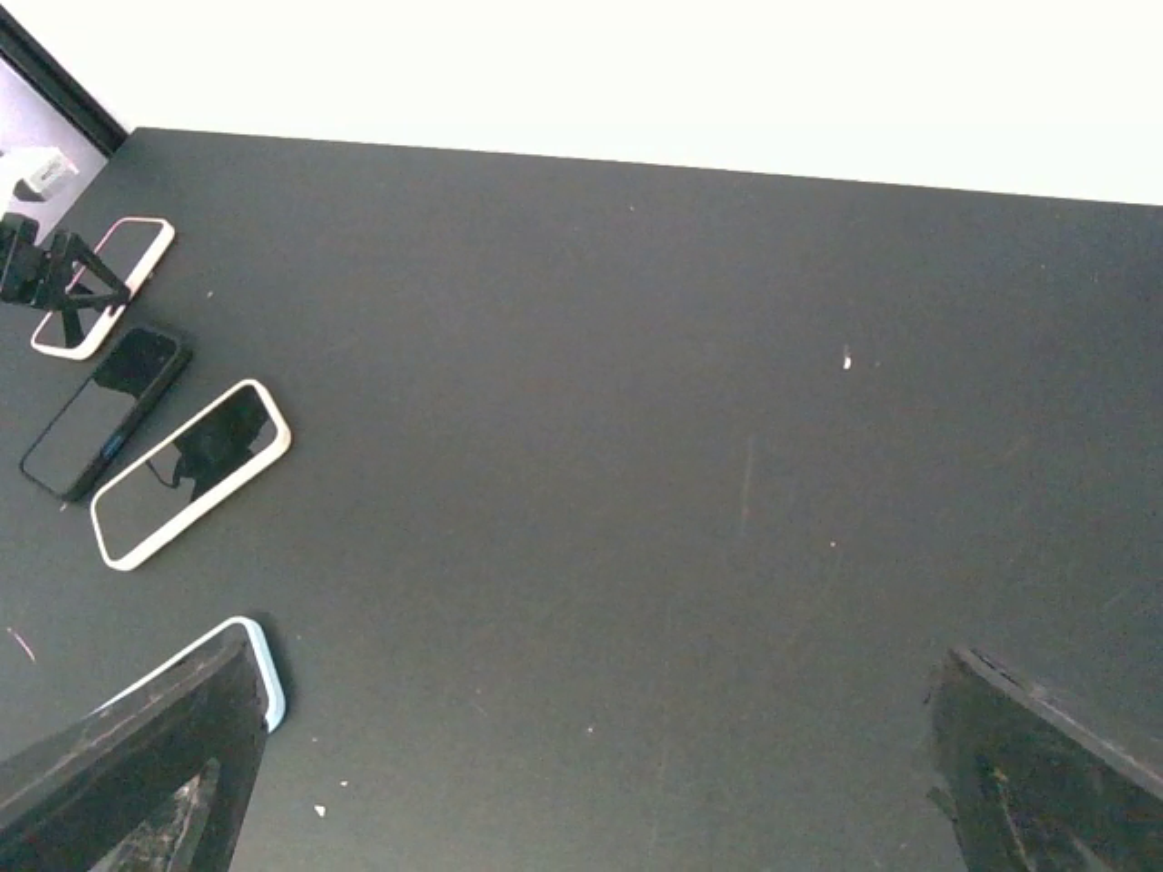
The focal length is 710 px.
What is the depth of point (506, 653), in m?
0.389
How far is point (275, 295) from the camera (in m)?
0.581
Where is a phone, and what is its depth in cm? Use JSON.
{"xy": [240, 435], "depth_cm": 50.4}
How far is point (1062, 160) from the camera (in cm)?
40.4
